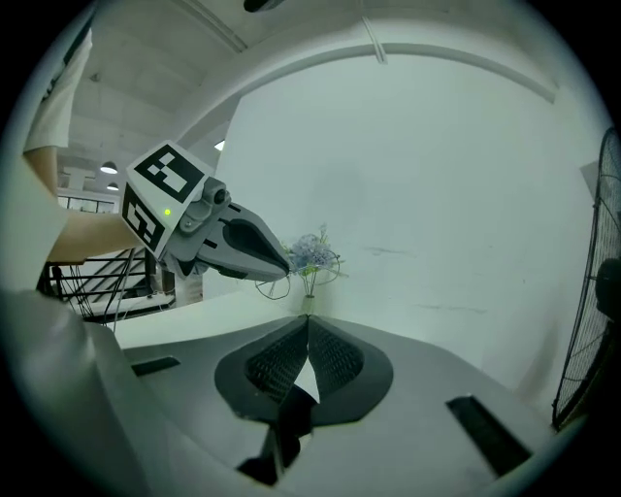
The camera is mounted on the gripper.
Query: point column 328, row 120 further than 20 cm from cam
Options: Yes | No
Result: Yes
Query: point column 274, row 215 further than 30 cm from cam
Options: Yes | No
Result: Yes
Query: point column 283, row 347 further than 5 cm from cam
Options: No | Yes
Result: Yes
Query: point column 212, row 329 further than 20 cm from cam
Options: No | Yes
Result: Yes
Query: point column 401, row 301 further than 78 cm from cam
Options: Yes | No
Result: No
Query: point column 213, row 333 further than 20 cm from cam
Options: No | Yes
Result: Yes
